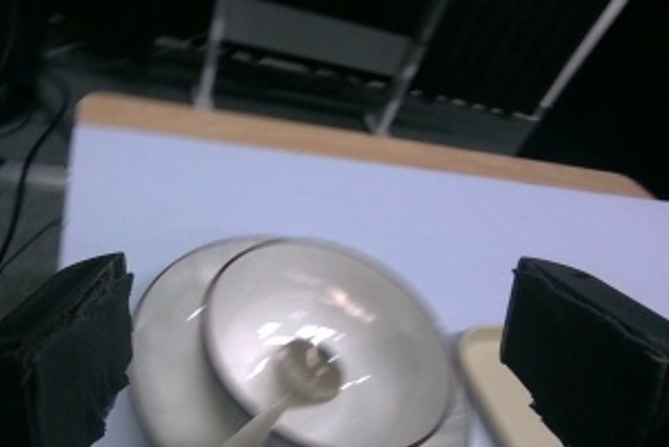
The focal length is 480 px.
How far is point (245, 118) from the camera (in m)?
0.518
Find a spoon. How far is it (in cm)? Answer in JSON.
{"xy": [307, 365], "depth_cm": 23.0}
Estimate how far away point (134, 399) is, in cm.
21.8
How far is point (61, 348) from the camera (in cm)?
6.8
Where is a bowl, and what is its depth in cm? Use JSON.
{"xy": [301, 287], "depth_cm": 24.8}
